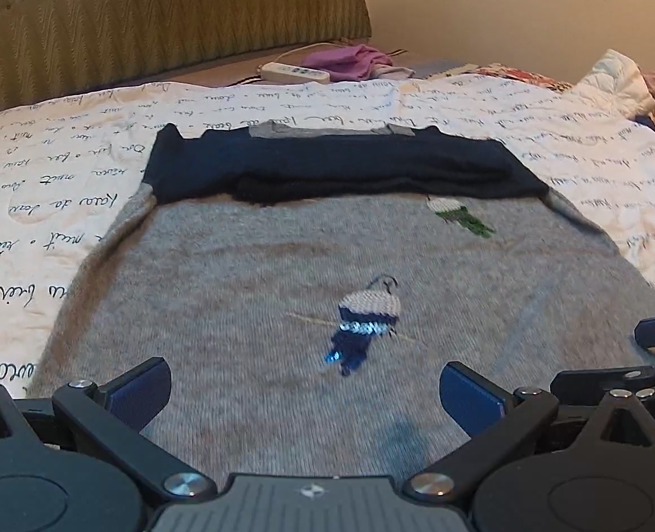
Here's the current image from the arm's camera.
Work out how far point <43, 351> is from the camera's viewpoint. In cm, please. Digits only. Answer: 17.7
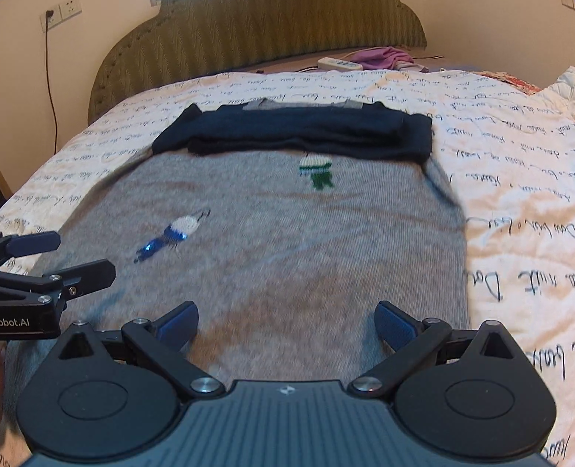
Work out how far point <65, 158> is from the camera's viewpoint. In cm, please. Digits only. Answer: 45.1
